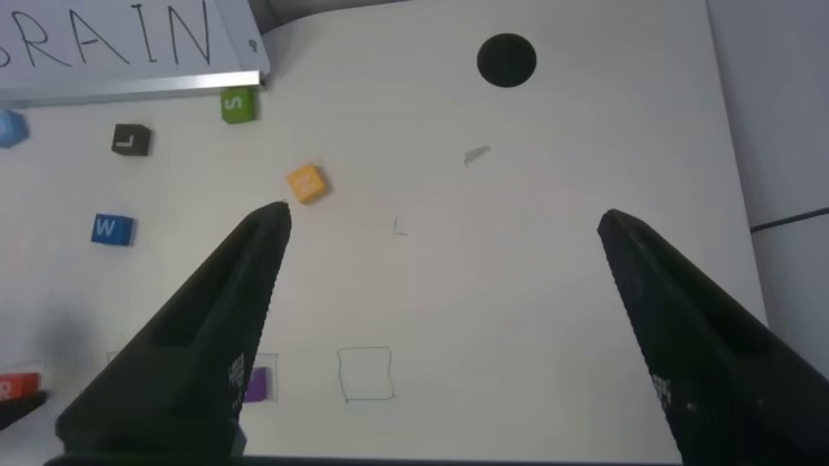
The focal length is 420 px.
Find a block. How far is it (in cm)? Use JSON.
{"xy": [131, 140], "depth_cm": 42.7}
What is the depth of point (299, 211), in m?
0.419
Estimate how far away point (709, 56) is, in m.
0.406
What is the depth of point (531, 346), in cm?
38.2
